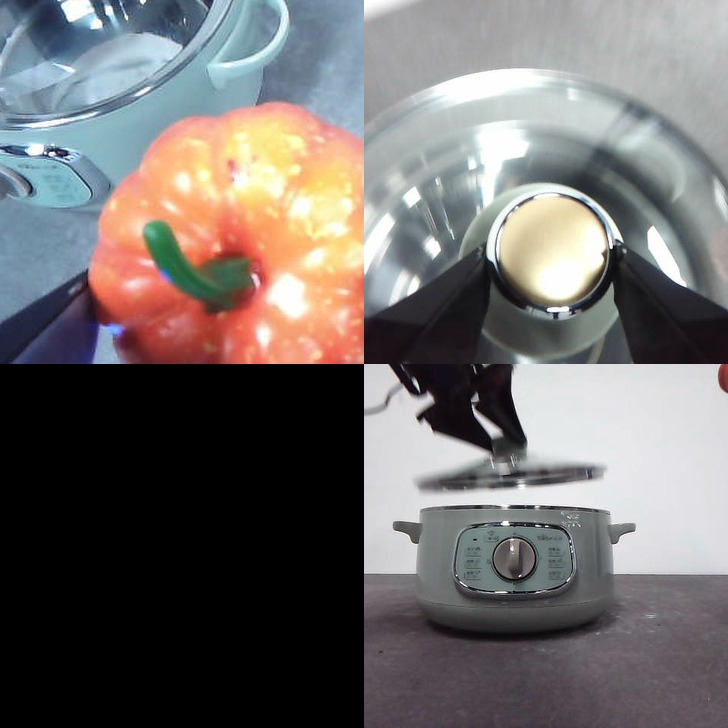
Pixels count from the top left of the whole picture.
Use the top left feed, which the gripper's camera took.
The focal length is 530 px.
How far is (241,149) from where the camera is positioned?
4.34 inches

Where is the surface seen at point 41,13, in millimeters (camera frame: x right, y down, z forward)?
(-121, -147, 487)

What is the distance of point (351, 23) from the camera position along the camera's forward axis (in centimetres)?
47.5

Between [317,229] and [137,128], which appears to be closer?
[317,229]

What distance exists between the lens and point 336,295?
100 millimetres

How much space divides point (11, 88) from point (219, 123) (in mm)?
391

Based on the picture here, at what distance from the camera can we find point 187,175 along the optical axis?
111 millimetres

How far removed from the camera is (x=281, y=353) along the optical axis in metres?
0.098

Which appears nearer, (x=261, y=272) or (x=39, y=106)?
(x=261, y=272)

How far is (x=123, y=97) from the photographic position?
0.313 meters

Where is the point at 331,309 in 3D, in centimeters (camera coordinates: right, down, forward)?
(2.8, 2.4, 9.9)

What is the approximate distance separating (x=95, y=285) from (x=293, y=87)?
379 mm

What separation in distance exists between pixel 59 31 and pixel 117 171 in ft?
0.657

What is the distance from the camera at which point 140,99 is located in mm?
315

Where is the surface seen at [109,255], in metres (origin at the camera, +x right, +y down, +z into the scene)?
(-0.015, 0.015, 0.113)

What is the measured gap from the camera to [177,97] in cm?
33.0

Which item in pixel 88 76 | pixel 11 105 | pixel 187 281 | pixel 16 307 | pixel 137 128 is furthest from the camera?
pixel 88 76

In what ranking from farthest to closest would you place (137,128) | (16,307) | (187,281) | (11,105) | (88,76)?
1. (88,76)
2. (11,105)
3. (16,307)
4. (137,128)
5. (187,281)

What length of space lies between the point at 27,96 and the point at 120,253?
39.5cm

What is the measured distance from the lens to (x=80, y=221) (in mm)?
444

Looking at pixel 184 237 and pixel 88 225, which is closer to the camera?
pixel 184 237

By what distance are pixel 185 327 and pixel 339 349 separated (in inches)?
1.17

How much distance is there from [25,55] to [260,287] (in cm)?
42.9
